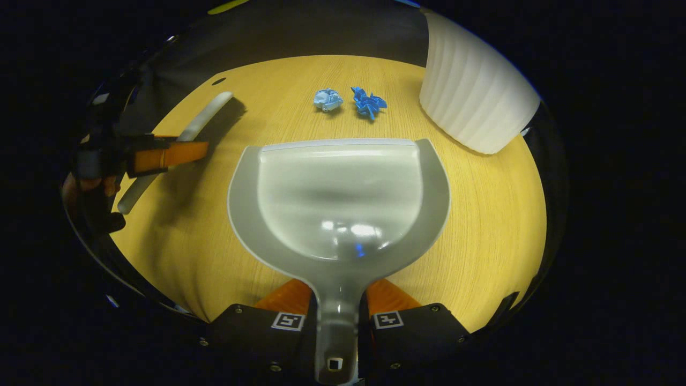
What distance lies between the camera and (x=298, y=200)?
0.169 meters

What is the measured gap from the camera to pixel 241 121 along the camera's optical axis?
0.724 ft

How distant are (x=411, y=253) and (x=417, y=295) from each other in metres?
0.078

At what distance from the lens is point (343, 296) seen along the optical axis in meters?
0.100

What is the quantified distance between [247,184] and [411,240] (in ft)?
0.574

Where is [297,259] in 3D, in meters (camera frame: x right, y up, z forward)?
(-0.042, -0.062, 0.139)

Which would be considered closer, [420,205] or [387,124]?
[420,205]

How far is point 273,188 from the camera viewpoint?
173 millimetres

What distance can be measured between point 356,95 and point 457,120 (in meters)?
0.157

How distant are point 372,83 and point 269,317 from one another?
1.310ft

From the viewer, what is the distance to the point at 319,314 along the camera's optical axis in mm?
80

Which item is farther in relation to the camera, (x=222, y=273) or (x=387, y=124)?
(x=387, y=124)

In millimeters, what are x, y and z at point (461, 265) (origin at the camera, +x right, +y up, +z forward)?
(143, -95, 157)

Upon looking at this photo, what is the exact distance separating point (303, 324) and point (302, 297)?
34 millimetres

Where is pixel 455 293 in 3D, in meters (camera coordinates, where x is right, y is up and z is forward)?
(0.135, -0.133, 0.144)

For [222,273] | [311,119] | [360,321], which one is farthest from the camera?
[311,119]

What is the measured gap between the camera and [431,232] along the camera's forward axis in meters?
0.129

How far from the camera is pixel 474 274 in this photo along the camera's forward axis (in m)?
0.152

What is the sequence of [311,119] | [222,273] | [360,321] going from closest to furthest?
[360,321]
[222,273]
[311,119]

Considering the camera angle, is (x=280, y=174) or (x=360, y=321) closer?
(x=360, y=321)

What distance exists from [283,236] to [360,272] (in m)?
0.083

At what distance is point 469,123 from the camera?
0.175m

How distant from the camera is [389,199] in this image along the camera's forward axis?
0.166 metres
